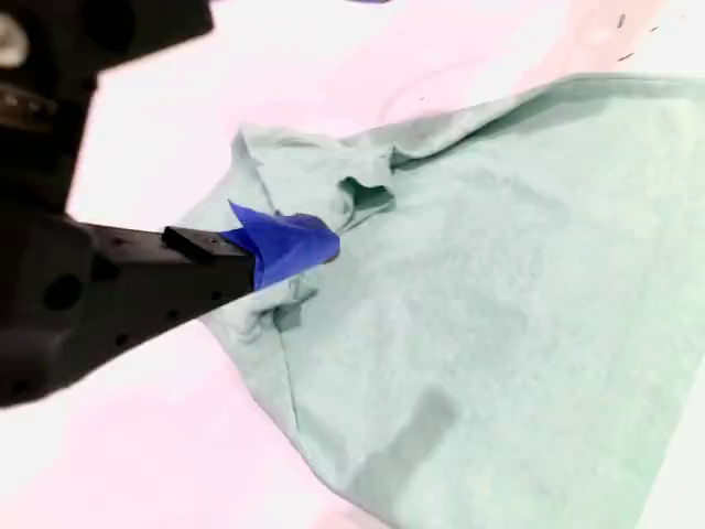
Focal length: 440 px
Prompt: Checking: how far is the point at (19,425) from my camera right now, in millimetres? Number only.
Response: 246

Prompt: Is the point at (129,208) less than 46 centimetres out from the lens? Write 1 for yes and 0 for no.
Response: 1

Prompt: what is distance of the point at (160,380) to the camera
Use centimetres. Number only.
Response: 20.9

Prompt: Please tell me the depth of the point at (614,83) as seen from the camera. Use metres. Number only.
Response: 0.153

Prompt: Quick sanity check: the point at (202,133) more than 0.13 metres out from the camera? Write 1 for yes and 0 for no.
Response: 1

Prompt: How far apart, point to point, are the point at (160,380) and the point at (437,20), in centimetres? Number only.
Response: 22.4

